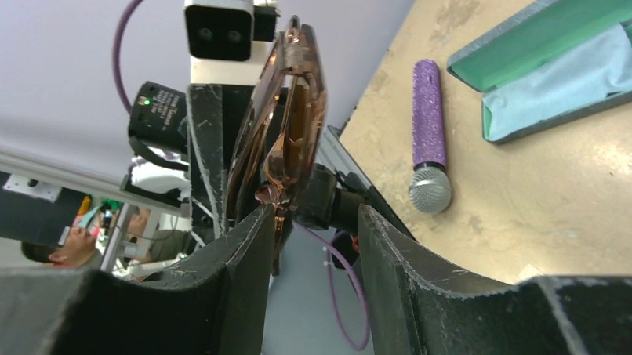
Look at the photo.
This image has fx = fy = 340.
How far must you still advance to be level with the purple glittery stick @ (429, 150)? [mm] 232 mm.
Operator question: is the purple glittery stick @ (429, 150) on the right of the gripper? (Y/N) Y.
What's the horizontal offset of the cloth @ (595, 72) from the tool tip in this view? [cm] 25.3 cm right.
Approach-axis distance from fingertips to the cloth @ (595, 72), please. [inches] 7.6 in.
